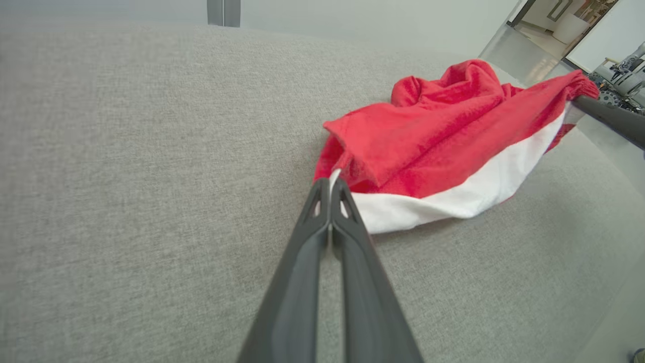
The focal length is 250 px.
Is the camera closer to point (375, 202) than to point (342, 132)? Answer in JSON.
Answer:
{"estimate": true}
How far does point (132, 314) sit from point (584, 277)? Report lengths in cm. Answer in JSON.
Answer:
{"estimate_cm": 37.4}
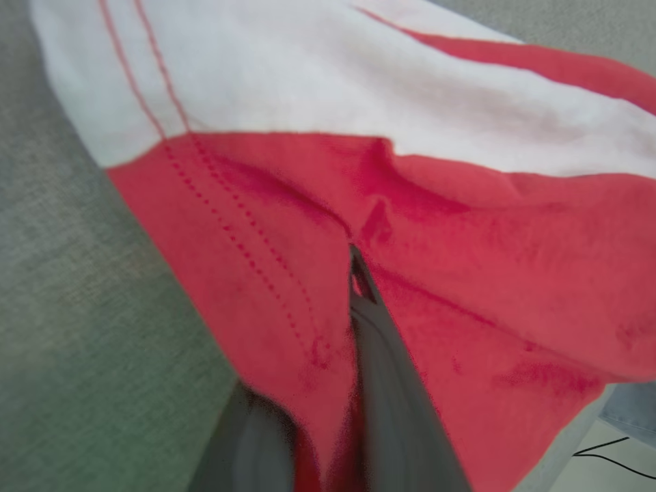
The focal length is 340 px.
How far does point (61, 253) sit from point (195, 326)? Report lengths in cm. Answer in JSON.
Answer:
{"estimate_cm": 3.7}
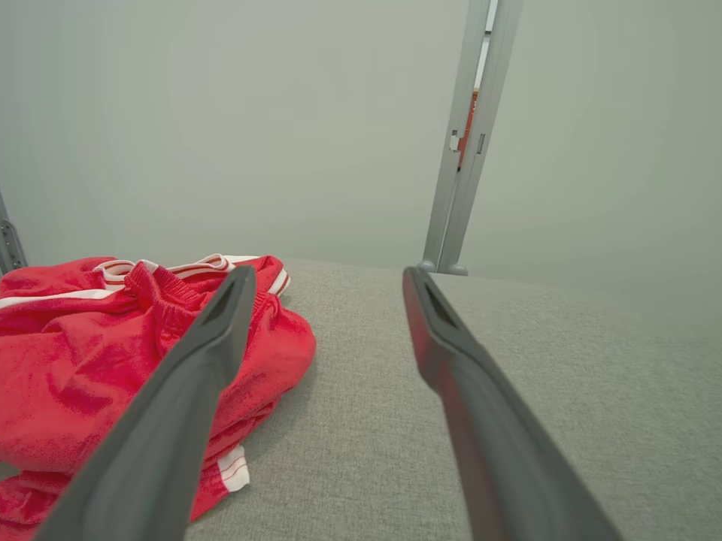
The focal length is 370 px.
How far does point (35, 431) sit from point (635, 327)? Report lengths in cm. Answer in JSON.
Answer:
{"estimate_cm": 50.0}
